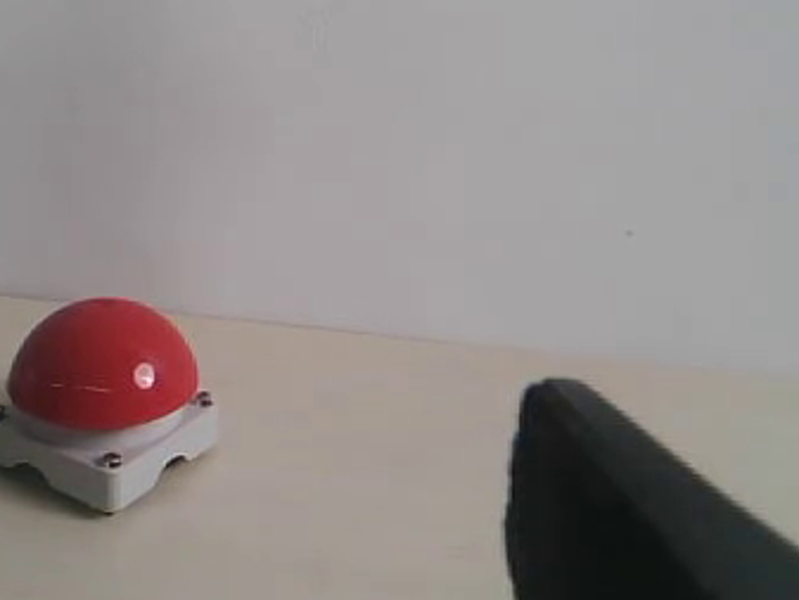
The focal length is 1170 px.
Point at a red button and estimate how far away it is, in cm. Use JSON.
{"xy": [103, 366], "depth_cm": 52.6}
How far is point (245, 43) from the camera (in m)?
0.671
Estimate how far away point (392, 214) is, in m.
0.685
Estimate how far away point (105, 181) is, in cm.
71.5
